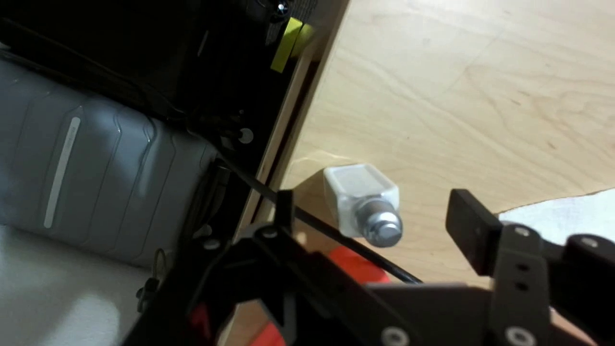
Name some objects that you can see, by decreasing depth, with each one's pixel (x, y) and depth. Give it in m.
1. white cloth: [52, 293]; 0.742 m
2. gray suitcase: [86, 170]; 0.737 m
3. white cloth: [556, 220]; 0.249 m
4. white bottle: [363, 202]; 0.170 m

